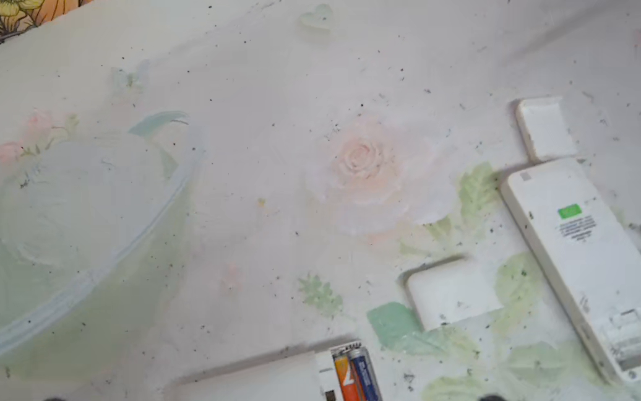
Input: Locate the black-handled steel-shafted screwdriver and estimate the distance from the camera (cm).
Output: not in the image
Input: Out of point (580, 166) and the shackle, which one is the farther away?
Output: not in the image
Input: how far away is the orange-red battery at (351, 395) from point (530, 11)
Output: 36.1cm
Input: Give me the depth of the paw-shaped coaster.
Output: no paw-shaped coaster in view
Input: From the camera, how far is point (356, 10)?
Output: 41.8cm
